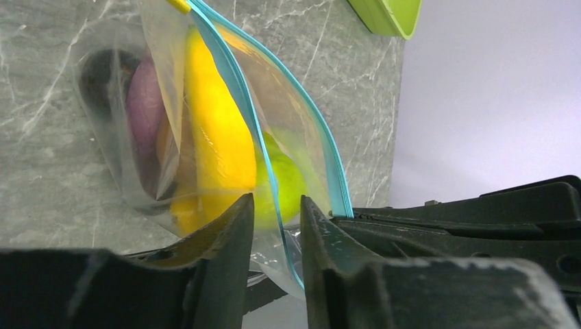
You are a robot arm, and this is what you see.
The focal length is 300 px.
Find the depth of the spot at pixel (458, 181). 75.1 centimeters
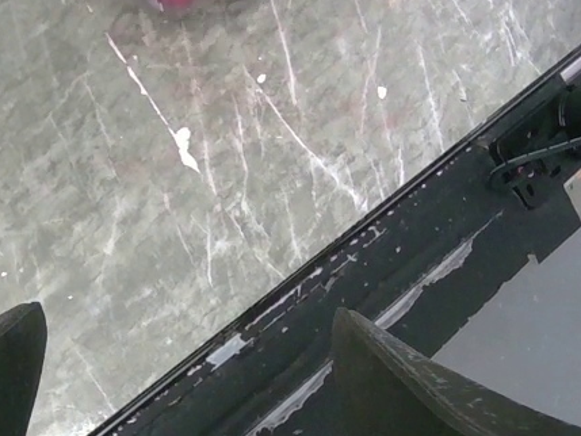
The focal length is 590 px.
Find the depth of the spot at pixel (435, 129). 51.6 centimeters
